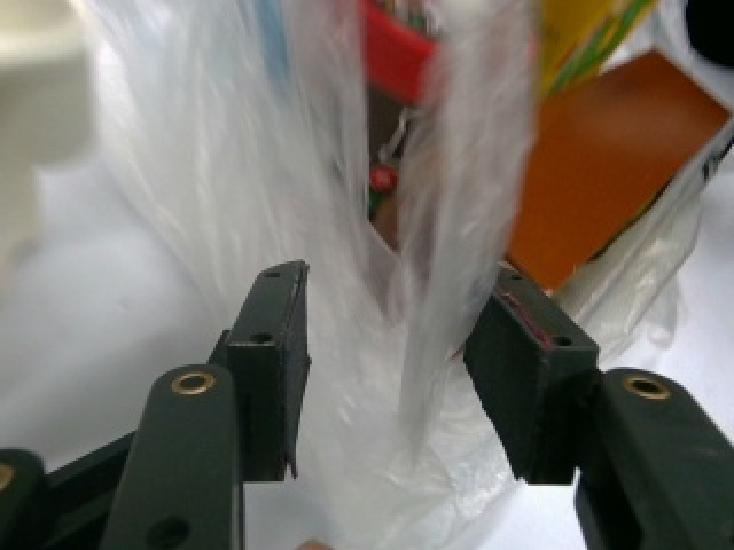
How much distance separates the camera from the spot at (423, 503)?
0.123 meters
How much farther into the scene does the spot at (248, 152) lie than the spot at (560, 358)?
0.096 meters
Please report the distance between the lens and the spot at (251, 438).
0.073 meters
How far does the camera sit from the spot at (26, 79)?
0.068 meters
